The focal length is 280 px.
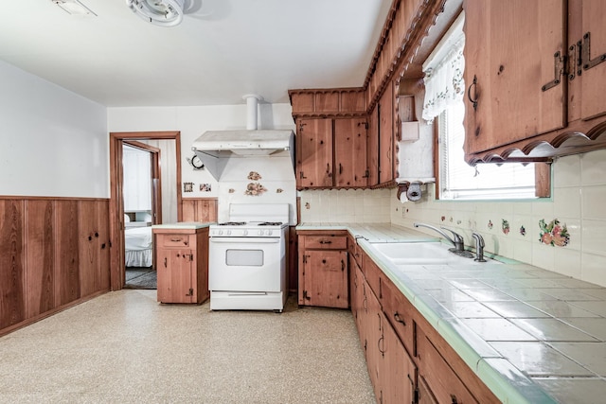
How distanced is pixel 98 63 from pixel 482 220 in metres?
3.28

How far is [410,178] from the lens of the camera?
2.17 metres

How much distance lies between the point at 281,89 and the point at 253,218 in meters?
1.53

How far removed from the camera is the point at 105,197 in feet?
11.6

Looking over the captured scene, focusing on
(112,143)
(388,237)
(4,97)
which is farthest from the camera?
(112,143)

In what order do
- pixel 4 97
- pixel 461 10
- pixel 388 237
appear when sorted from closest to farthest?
pixel 461 10 → pixel 388 237 → pixel 4 97

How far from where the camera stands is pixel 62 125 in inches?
118

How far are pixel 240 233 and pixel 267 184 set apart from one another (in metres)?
0.84

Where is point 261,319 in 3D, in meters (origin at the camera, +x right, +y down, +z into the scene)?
(-0.40, 1.13, 2.67)

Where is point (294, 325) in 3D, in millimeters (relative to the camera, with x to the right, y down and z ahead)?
(-82, 1127, 2514)

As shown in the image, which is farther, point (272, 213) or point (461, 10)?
point (272, 213)

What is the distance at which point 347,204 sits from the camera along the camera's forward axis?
336cm

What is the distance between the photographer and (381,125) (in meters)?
2.55

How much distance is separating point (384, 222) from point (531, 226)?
213cm

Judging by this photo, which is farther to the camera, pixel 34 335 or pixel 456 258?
pixel 34 335

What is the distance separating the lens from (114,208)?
358cm

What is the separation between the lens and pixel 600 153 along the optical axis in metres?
0.89

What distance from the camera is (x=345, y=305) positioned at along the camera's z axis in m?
2.75

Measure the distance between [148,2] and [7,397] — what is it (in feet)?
8.21

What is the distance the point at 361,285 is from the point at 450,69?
4.94 ft

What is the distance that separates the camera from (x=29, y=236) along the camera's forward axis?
104 inches

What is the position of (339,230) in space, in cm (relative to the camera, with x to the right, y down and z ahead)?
(37, 29, 278)

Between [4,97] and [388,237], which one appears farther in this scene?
[4,97]
